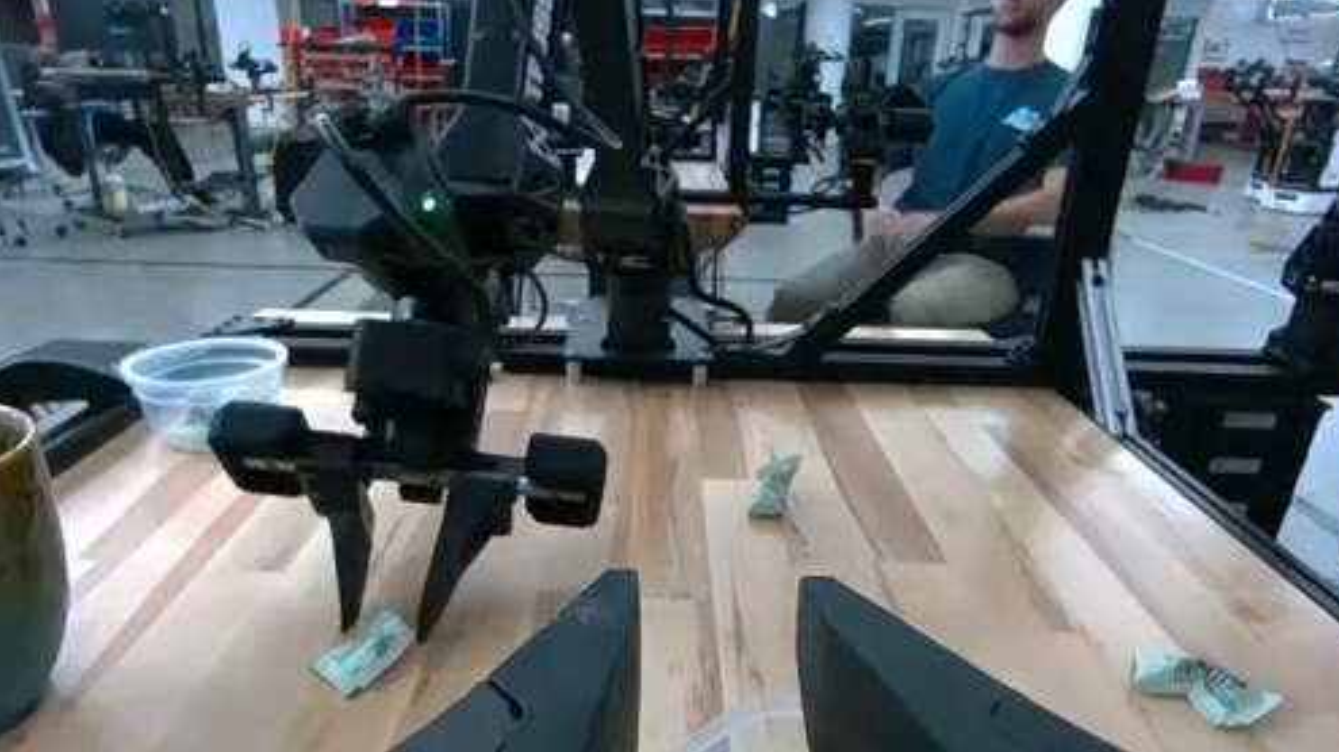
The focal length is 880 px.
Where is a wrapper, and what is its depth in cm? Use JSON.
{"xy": [363, 650], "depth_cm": 39.4}
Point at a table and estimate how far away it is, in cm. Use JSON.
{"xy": [915, 490], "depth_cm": 56.6}
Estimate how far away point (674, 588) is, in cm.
45.5
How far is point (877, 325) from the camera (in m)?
0.792
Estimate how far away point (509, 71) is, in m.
0.479
